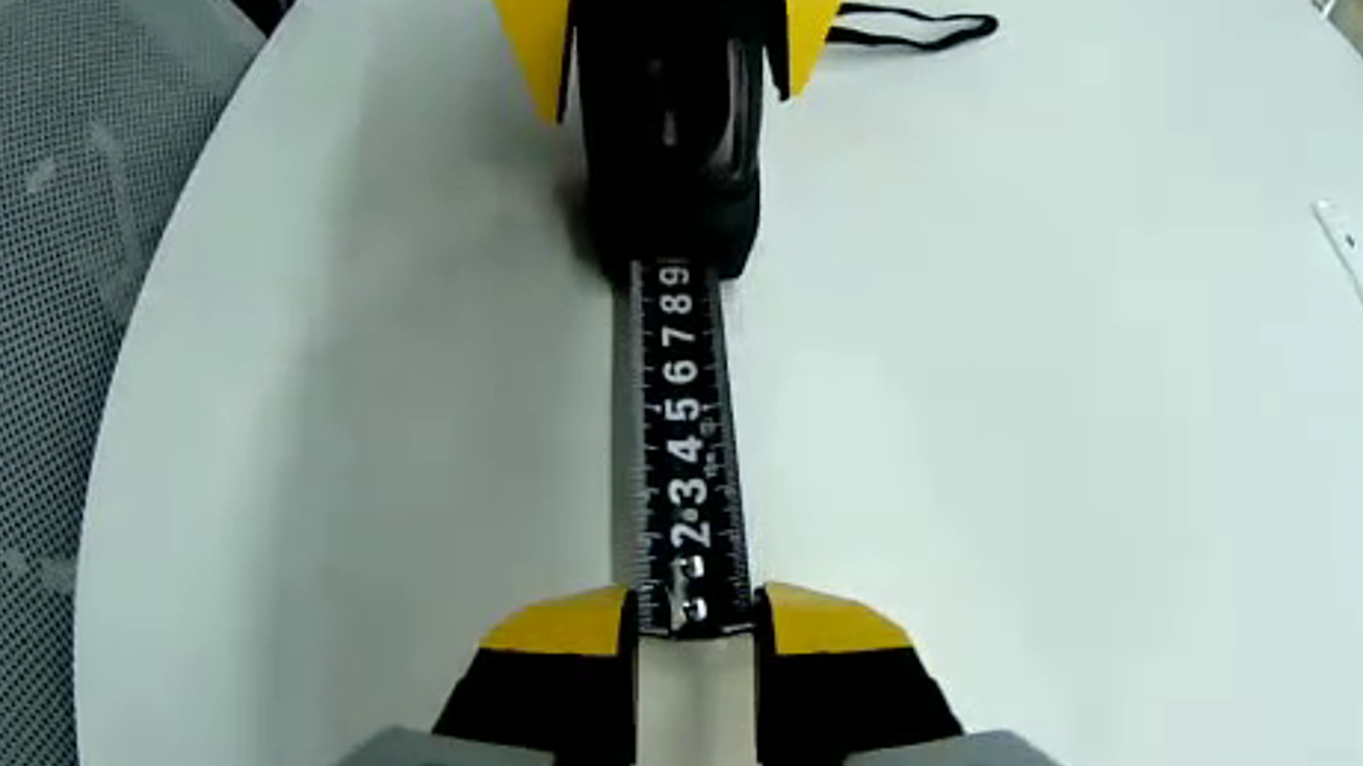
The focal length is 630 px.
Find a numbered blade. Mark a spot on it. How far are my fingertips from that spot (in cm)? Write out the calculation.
Where the fingertips would meet: pixel (721, 581), depth ~ 12.5 cm
Numbered blade: pixel (687, 513), depth ~ 12.6 cm
Ahead = object depth - fingertip depth = 12.6 - 12.5 = 0.1 cm
Right of the fingertips ~ -0.7 cm
Down from the fingertips ~ -1.6 cm
Straight-line distance = sqrt(ahead**2 + right**2 + down**2) = sqrt(0.1**2 + (-0.7)**2 + (-1.6)**2) = 1.7 cm
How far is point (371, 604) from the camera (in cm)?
12.7
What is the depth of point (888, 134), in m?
0.225
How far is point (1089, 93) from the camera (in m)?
0.255
